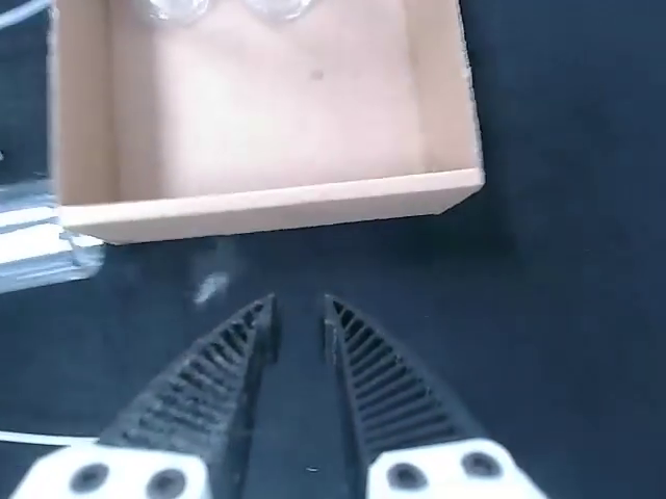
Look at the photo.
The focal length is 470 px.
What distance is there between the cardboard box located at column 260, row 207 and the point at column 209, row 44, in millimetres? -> 105
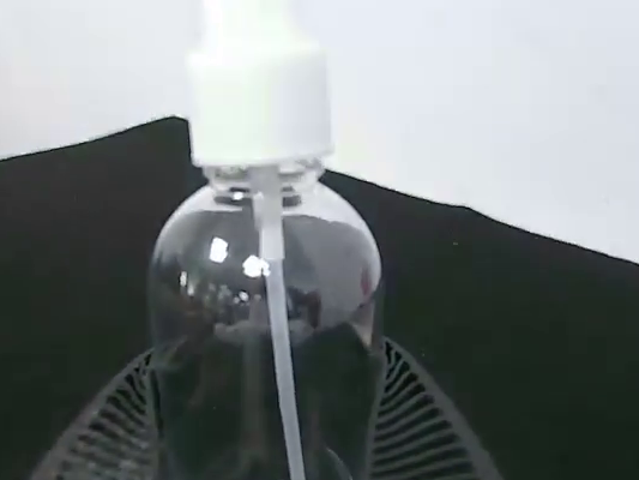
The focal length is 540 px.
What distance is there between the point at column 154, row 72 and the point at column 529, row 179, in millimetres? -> 382
